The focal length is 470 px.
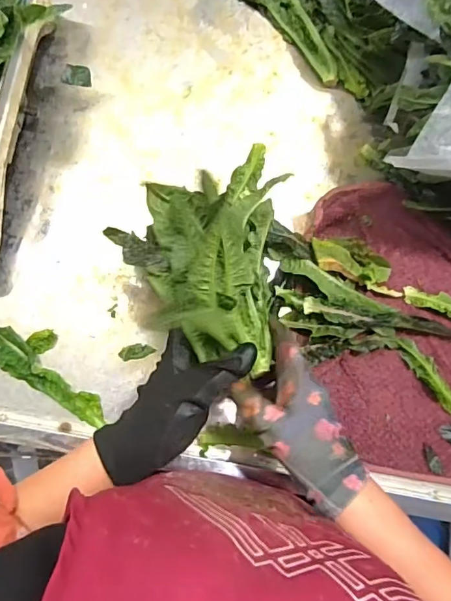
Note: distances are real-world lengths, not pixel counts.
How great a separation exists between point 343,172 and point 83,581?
469 millimetres

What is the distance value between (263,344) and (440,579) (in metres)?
0.208

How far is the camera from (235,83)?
1.760 ft

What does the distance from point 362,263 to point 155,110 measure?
28.8cm

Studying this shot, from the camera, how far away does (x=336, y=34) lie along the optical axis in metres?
0.511

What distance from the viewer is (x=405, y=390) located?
20.45 inches

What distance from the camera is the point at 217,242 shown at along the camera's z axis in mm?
374

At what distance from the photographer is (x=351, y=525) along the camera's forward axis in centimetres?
36.2

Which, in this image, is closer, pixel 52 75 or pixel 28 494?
pixel 28 494

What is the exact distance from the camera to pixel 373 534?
362 millimetres

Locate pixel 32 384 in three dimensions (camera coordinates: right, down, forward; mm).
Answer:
(-201, 86, 477)

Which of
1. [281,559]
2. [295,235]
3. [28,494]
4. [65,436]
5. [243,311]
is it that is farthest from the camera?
[295,235]

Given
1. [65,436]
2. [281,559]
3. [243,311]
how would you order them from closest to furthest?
[281,559] < [243,311] < [65,436]

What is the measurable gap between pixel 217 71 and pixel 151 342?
1.040ft

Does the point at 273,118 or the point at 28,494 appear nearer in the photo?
the point at 28,494

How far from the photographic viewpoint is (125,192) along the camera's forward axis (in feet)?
1.685

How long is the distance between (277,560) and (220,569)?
0.037m

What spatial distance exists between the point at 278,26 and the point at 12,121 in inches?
12.60

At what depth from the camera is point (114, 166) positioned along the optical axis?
0.516 m

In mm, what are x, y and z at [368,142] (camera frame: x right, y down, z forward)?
(157, -178, 539)

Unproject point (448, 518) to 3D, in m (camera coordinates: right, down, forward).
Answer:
(0.224, 0.220, 0.511)

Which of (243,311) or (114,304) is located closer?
(243,311)

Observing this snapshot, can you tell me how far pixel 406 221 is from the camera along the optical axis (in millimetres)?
525
